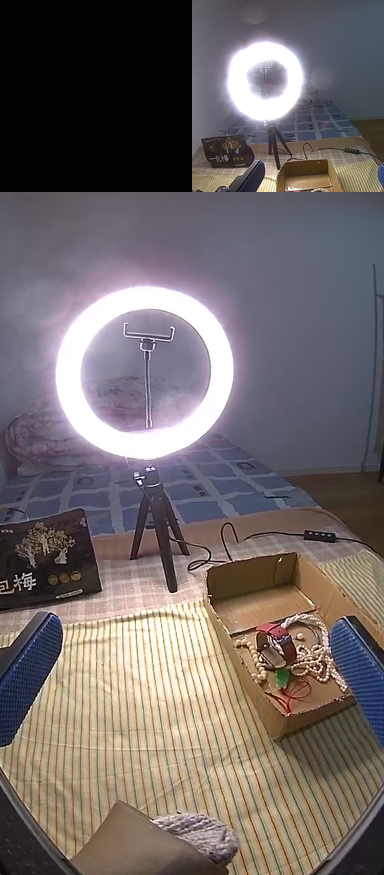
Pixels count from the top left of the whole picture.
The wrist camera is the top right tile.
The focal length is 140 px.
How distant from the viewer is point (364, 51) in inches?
62.22

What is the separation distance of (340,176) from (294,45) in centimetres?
161.6

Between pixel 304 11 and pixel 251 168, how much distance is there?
1.955m

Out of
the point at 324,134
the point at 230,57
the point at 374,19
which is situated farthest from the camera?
the point at 374,19

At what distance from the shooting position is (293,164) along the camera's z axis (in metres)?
0.427

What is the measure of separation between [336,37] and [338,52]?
20.9 centimetres

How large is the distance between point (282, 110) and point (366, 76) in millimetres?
1594

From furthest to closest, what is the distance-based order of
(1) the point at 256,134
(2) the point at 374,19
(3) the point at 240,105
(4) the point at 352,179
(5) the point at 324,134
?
(2) the point at 374,19 → (1) the point at 256,134 → (5) the point at 324,134 → (3) the point at 240,105 → (4) the point at 352,179

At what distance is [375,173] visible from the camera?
1.139 ft

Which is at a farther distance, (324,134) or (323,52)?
(323,52)

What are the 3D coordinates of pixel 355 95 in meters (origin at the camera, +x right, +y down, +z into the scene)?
(0.902, -0.032, 1.694)

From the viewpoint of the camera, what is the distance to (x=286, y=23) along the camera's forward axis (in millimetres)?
1666

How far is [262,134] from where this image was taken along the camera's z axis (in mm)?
875

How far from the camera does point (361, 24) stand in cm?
152.5

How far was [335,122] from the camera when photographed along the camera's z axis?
3.144ft

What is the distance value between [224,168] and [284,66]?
0.504 m

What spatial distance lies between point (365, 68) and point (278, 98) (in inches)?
62.70

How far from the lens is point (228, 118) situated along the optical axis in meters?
1.116

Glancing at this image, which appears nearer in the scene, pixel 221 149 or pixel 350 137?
pixel 221 149

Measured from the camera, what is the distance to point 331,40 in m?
1.625

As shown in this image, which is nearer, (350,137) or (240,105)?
(240,105)

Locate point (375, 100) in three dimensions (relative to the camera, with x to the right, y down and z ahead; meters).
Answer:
(1.234, 0.015, 1.659)

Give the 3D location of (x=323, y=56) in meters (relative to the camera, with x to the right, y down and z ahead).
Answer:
(0.429, -0.518, 1.673)
